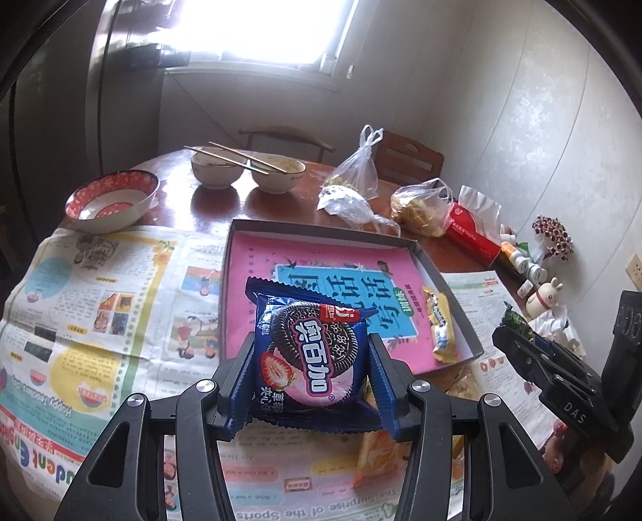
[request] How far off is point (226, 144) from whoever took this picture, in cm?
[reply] 111.2 cm
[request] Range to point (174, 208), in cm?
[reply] 36.1 cm
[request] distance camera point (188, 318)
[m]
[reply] 0.231 m
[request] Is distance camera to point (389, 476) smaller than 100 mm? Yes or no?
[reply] No
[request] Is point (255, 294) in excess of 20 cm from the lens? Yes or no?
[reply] No
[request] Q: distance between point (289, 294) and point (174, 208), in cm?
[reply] 35.1 cm
